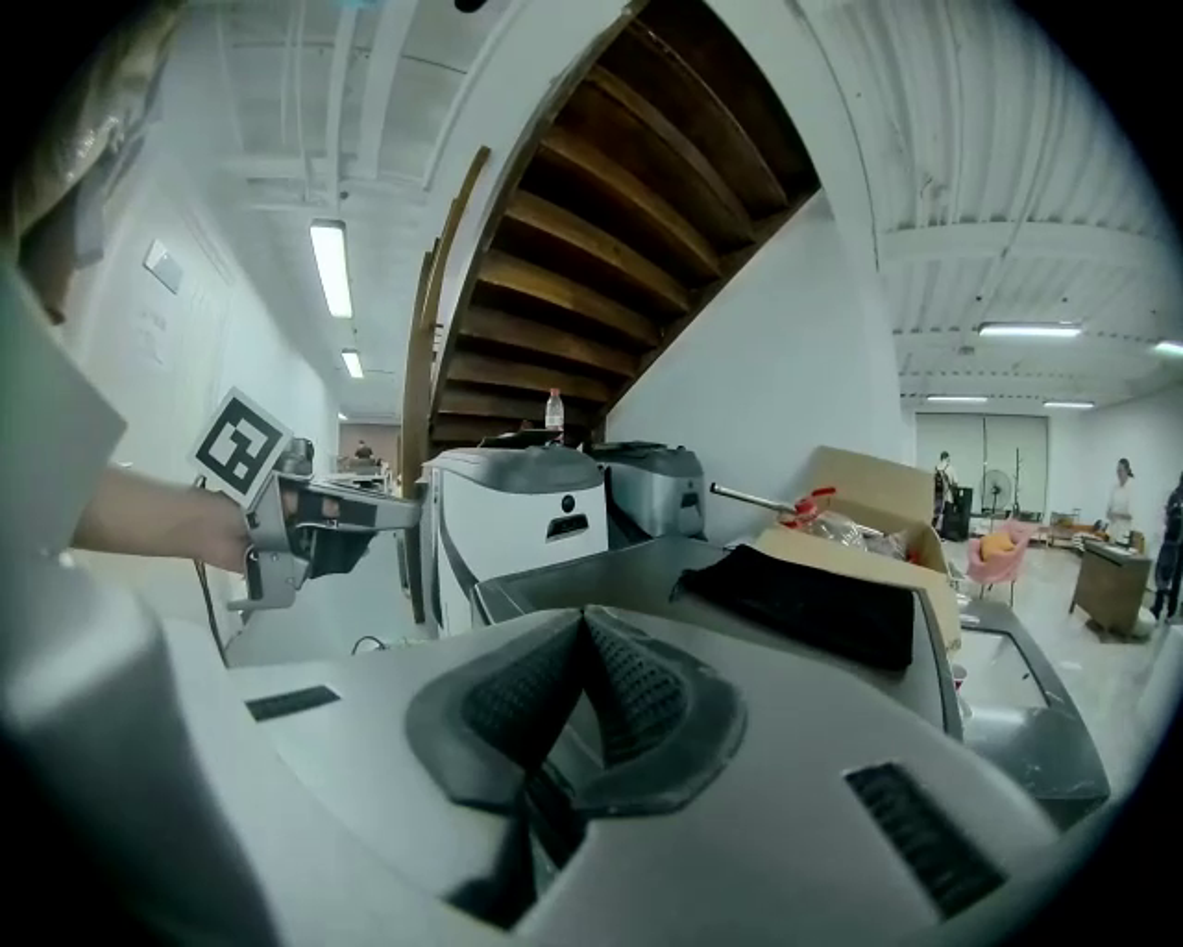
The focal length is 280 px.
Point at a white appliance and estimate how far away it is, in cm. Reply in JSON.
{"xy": [507, 511], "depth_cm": 69.4}
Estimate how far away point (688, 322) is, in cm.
152.0
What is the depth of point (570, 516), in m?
0.805
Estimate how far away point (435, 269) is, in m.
1.216
